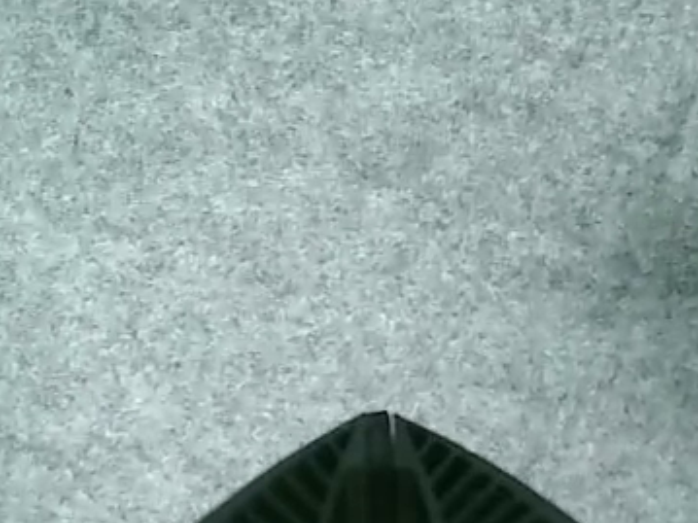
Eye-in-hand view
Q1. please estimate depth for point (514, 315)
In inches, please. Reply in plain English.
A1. Measured from the camera, point (514, 315) is 8.0 inches away.

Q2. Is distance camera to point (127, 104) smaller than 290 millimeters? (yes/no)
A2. Yes

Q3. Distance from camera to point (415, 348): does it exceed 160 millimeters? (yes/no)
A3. Yes

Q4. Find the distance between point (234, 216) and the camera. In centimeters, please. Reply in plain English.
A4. From where the picture was taken, point (234, 216) is about 22.0 centimeters away.

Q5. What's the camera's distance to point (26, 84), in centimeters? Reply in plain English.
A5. From where the picture was taken, point (26, 84) is about 23.3 centimeters away.

